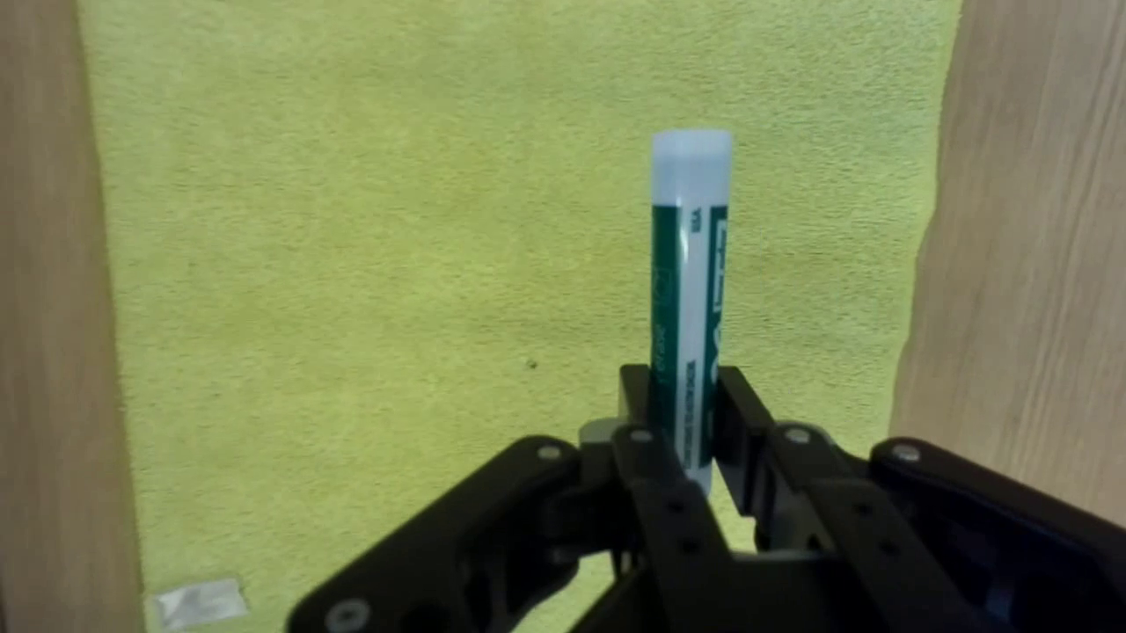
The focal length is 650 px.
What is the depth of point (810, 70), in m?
0.243
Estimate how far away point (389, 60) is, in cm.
23.4
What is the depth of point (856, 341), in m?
0.267
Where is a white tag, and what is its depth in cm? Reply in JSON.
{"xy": [201, 603], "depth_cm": 27.8}
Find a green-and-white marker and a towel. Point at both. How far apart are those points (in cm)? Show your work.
Green-and-white marker: at (690, 150), depth ≈ 14.1 cm
Towel: at (376, 155), depth ≈ 24.2 cm
Gap in the image plane ≈ 10.1 cm
Depth gap = 24.2 - 14.1 = 10.1 cm
Total distance = √(gap in the image plane² + depth gap²) = √(10.1² + 10.1²) = 14.3 cm
